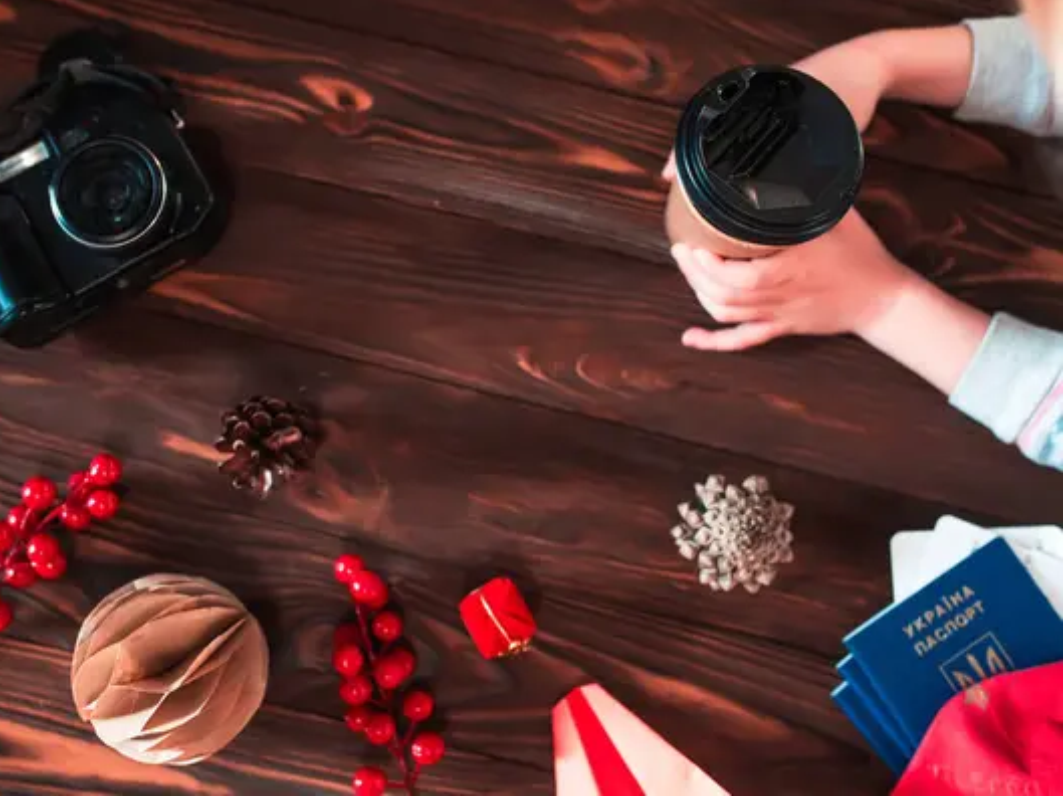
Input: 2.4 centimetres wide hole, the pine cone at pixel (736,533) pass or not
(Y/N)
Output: N
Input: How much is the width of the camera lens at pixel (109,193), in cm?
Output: 5.5
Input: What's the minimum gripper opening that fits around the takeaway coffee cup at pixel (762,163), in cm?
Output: 9.1
